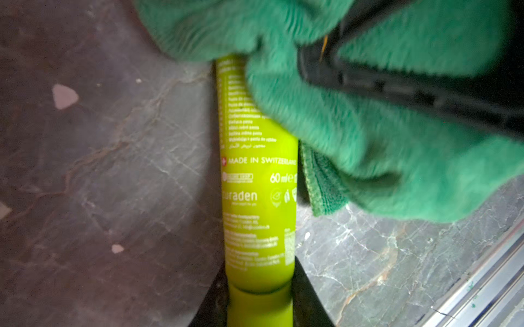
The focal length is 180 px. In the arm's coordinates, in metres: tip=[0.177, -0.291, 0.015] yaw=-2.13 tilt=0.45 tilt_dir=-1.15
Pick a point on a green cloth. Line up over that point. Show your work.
Green cloth: pixel (410, 165)
Spot straight below the gripper: (260, 266)
Error right in the image ≈ 0.051 m
Error up in the image ≈ 0.051 m
Image right, in the arm's axes = (cos(yaw), sin(yaw)) = (cos(-2.13), sin(-2.13)) = (-0.531, -0.848)
Image up, in the arm's axes = (-sin(yaw), cos(yaw)) = (0.848, -0.531)
Move = error right × image right + error up × image up = 0.051 × (-0.531, -0.848) + 0.051 × (0.848, -0.531) = (0.016, -0.070) m
Goal = tip + move = (0.177, -0.291) + (0.016, -0.070) = (0.193, -0.361) m
Distance to move = √(0.016² + (-0.070)²) = 0.072 m
Already lined up (within 0.02 m)? 0.072 ≥ 0.02, so no
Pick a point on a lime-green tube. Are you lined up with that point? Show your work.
Lime-green tube: pixel (259, 149)
Spot straight below the gripper: (260, 266)
Error right in the image ≈ -0.004 m
Error up in the image ≈ 0.058 m
Image right, in the arm's axes = (cos(yaw), sin(yaw)) = (cos(-2.13), sin(-2.13)) = (-0.531, -0.848)
Image up, in the arm's axes = (-sin(yaw), cos(yaw)) = (0.848, -0.531)
Move = error right × image right + error up × image up = -0.004 × (-0.531, -0.848) + 0.058 × (0.848, -0.531) = (0.051, -0.027) m
Goal = tip + move = (0.177, -0.291) + (0.051, -0.027) = (0.228, -0.318) m
Distance to move = √(0.051² + (-0.027)²) = 0.058 m
Lined up (within 0.02 m)? 0.058 ≥ 0.02, so no
